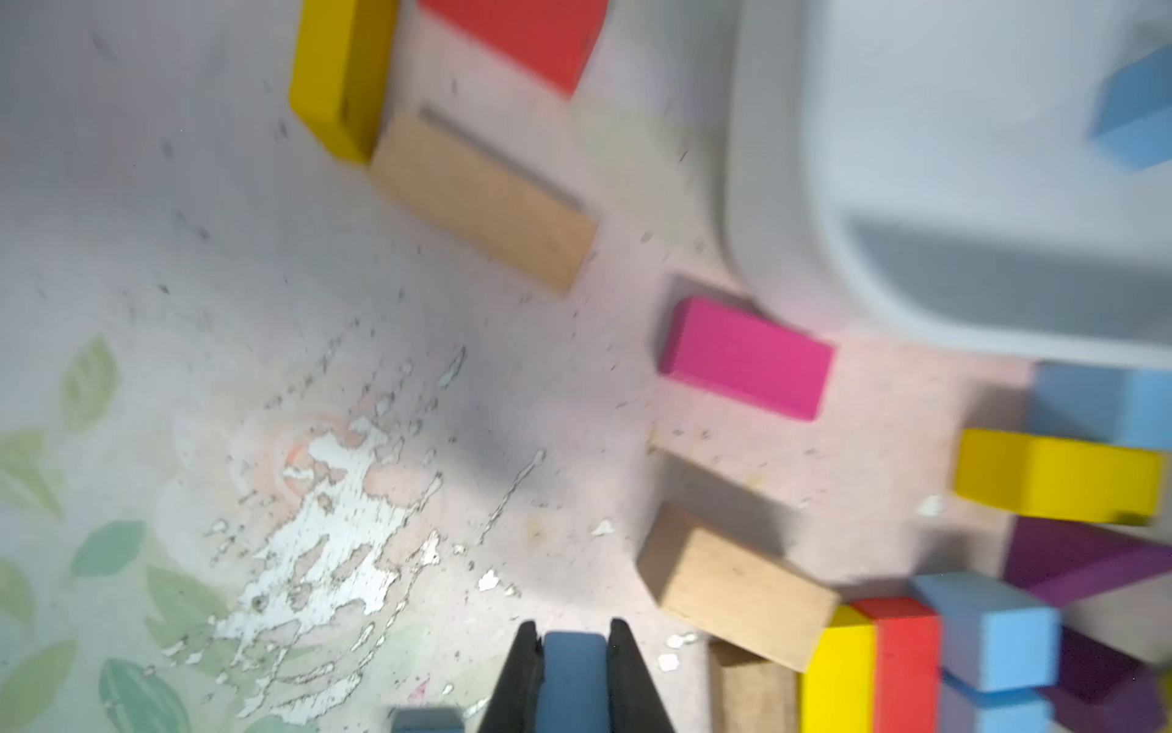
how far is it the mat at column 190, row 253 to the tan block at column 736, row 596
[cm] approx. 21.2 cm
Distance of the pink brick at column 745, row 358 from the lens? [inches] approx. 5.8 in
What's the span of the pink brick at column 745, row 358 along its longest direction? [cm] approx. 6.1 cm
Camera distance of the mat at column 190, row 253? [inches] approx. 5.3 in
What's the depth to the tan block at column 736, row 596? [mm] approx. 140 mm
